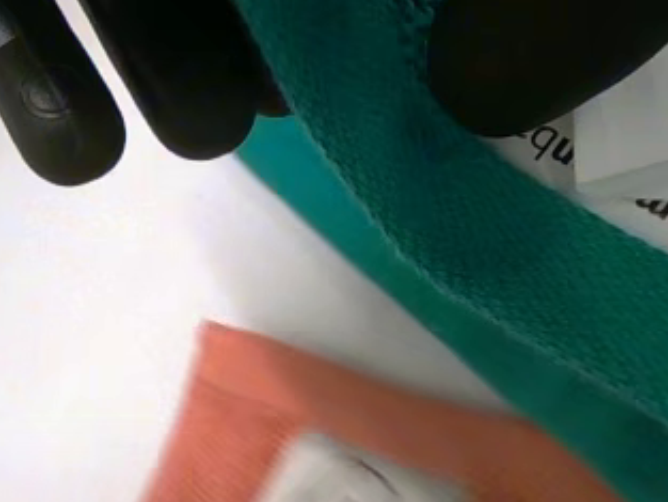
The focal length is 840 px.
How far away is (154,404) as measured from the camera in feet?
0.845

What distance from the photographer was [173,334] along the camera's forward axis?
27.2cm

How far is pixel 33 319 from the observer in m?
0.344

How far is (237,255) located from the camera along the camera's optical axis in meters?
0.272

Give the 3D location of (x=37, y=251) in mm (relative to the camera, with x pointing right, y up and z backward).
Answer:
(-135, 0, -378)

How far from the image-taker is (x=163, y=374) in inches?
10.38

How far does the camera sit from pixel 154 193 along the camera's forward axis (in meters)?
0.330

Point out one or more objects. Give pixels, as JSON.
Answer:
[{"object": "white care label", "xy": [658, 150]}]

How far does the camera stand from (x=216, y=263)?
0.277m

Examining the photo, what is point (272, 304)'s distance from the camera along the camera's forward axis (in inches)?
9.70
